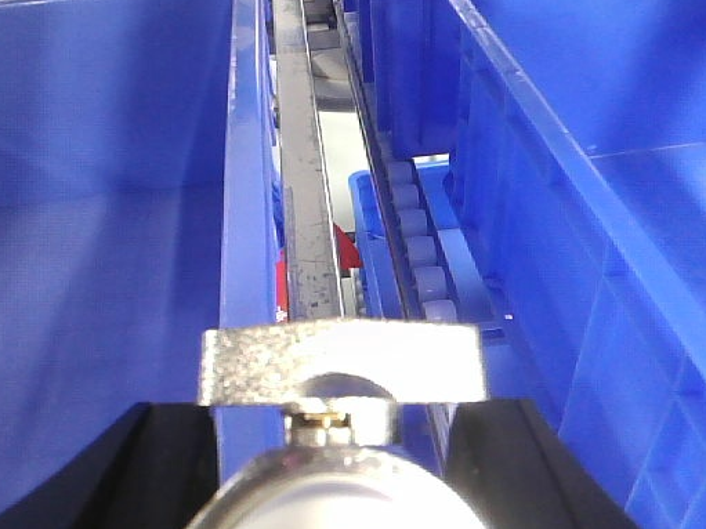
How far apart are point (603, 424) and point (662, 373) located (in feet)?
0.256

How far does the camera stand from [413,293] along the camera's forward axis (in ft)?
1.603

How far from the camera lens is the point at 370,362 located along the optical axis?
10.9 centimetres

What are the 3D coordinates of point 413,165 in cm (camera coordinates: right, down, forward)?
(5.3, -8.7, 60.0)

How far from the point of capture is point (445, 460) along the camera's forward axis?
124mm

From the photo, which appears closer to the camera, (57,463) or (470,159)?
(57,463)

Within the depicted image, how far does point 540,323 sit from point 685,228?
0.621ft

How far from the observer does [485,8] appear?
47.5cm

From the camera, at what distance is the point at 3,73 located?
47.7 cm

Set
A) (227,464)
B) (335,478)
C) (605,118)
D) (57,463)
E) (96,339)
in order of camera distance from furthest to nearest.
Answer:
(605,118)
(96,339)
(57,463)
(227,464)
(335,478)

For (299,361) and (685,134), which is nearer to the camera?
(299,361)

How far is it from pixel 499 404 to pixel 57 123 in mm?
485

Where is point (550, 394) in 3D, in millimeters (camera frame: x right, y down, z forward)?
(113, 75, 403)

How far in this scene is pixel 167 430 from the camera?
10.2 centimetres

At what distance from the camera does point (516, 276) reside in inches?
17.37

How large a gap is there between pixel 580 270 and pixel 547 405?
115mm

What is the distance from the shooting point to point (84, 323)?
17.84 inches
